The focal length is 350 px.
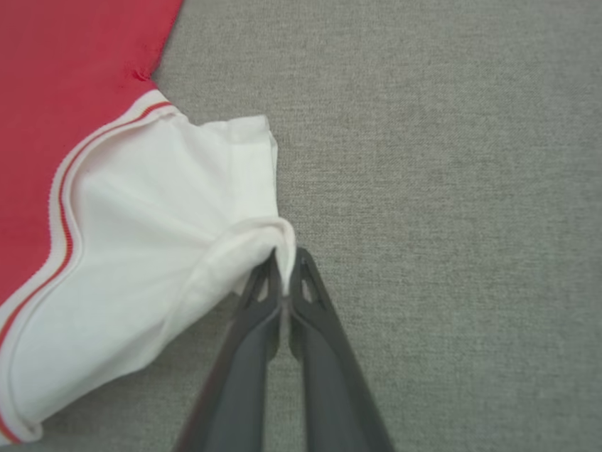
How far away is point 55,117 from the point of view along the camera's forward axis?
0.166 m

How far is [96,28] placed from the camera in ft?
0.633

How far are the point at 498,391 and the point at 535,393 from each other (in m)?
0.012

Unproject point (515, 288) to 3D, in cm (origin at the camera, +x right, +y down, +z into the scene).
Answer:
(7.7, 2.2, 13.1)

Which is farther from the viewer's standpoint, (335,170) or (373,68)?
(373,68)

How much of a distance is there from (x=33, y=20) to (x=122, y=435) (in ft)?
0.796

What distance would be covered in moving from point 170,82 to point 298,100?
0.220 ft

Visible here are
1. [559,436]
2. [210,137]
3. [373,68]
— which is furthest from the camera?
[373,68]

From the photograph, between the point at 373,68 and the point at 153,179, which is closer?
the point at 153,179

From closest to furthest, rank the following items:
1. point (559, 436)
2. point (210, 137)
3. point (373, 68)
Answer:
point (559, 436)
point (210, 137)
point (373, 68)

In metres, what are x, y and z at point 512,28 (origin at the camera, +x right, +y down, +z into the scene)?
(0.106, -0.099, 0.181)

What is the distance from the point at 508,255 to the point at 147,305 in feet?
0.437

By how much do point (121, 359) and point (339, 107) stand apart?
0.446ft

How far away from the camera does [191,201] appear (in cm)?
13.6

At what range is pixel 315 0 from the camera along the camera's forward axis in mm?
195

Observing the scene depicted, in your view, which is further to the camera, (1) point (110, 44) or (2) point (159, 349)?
(1) point (110, 44)

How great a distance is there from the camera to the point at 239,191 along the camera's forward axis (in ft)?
0.458

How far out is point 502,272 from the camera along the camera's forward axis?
0.133 metres

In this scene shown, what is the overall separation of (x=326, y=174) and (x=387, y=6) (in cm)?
11.0

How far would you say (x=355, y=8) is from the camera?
0.626 feet

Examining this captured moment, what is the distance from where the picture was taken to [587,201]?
0.466 feet

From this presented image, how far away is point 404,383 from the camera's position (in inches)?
4.81

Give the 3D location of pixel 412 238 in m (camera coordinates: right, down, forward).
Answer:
(0.043, 0.005, 0.139)
